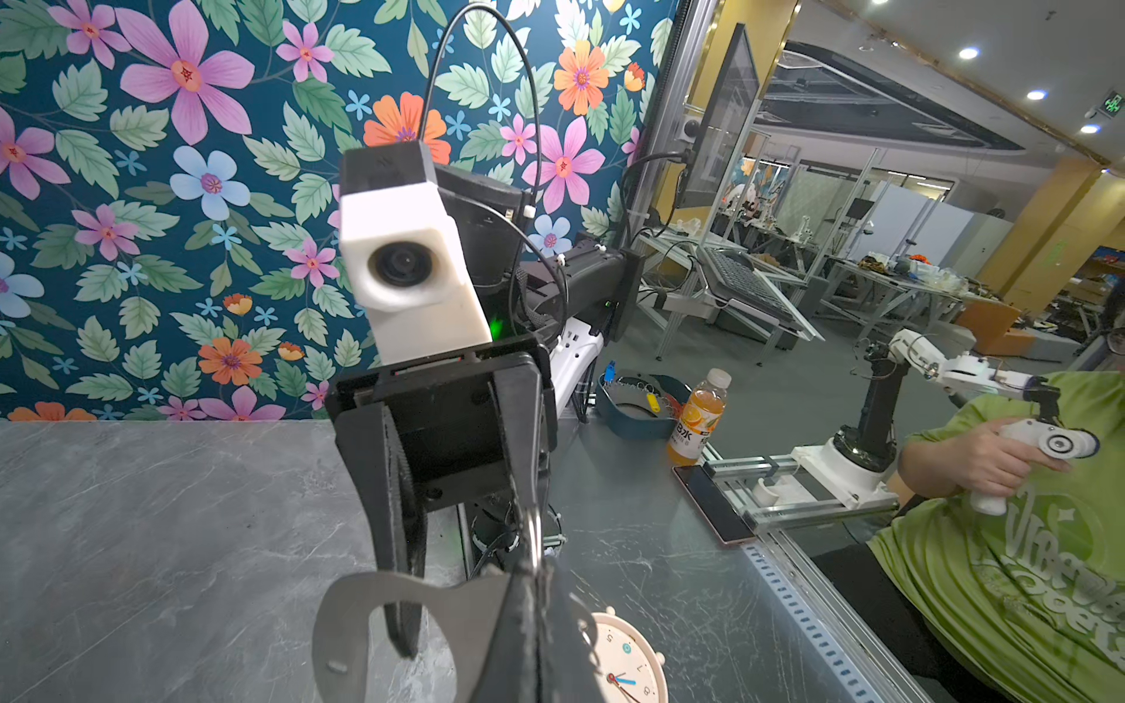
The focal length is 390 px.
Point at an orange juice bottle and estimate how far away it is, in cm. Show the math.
Location: (701, 413)
Endpoints: (675, 464), (722, 370)
Size in the image = sqrt((722 - 675)^2 + (464 - 370)^2) = 105 px
Physical size ≈ 20.7 cm
Depth = focal length * physical size / size in the image = 390 * 20.7 / 105 = 76.9 cm
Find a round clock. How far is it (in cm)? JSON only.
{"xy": [630, 665], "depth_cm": 44.8}
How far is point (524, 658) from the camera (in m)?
0.063
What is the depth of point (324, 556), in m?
0.498
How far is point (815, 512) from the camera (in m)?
0.773
